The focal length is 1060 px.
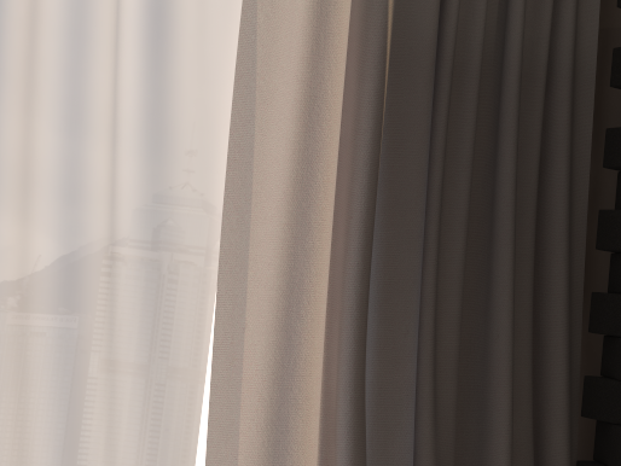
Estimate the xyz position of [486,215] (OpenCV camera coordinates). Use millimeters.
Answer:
(417, -42, 2512)

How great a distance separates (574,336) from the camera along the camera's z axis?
2568 millimetres

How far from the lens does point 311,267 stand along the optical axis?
2.19 metres

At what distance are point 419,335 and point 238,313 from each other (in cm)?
42

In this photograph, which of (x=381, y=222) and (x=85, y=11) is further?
(x=381, y=222)

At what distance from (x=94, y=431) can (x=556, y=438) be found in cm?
108

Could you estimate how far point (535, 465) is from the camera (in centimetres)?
254

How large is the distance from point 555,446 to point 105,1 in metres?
1.41

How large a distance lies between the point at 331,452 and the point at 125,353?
49 centimetres

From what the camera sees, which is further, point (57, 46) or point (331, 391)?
point (331, 391)

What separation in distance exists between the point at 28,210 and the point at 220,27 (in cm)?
55

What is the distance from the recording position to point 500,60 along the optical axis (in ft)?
8.36

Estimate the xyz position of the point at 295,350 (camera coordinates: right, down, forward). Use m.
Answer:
(-0.03, 0.24, 2.18)

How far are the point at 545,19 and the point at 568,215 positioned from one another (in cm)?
48

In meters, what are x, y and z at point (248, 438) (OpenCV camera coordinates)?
(-0.13, 0.42, 2.19)

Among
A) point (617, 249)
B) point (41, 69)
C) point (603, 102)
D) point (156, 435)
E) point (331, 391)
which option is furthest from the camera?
point (603, 102)

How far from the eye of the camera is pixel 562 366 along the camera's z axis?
2500 mm

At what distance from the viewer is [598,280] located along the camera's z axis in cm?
266

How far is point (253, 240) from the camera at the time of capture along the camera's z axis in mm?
2186

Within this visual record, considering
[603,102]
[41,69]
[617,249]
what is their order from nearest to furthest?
[41,69], [617,249], [603,102]

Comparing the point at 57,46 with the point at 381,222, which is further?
the point at 381,222

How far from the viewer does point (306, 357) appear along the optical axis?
217 cm

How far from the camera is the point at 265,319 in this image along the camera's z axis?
2.21m
